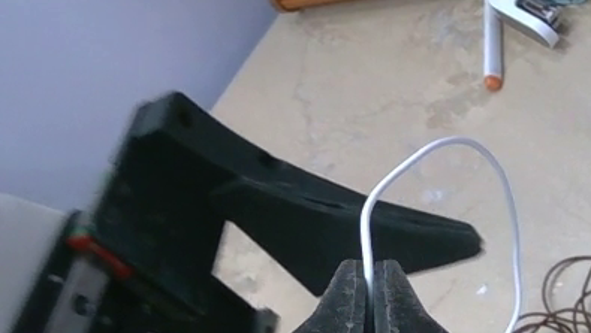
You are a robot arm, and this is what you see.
Is the surface at (x=437, y=277) more distant from the camera than 0.3 m? Return a boolean. True
Please tell me the depth of the surface at (x=172, y=241) as seen from the camera. Answer in a sentence. Measured from the camera, the surface at (x=172, y=241) is 0.218 m away.
how far away is the surface at (x=332, y=244) from the camera in this shot
Answer in a sentence. Relative to the camera, the surface at (x=332, y=244) sits at a depth of 0.235 m.
Straight-line distance, the surface at (x=273, y=109) to the surface at (x=133, y=205)? Answer in a sentence. The real-world distance between the surface at (x=273, y=109) and the surface at (x=133, y=205) is approximately 0.455 m.
What depth does the camera see the surface at (x=133, y=205) at? Answer in a sentence. The range from the camera to the surface at (x=133, y=205) is 0.211 m.
Depth check: which is nearer the camera, the surface at (x=504, y=329) or the surface at (x=273, y=109)? Answer in a sentence. The nearer to the camera, of the surface at (x=504, y=329) and the surface at (x=273, y=109), is the surface at (x=504, y=329).
I'm wondering how far the surface at (x=332, y=244) is from the surface at (x=32, y=165). Answer in a sentence. The estimated distance from the surface at (x=332, y=244) to the surface at (x=32, y=165) is 0.595 m.
What's the camera depth reading for the surface at (x=32, y=165)? Answer in a sentence. Measured from the camera, the surface at (x=32, y=165) is 0.749 m away.
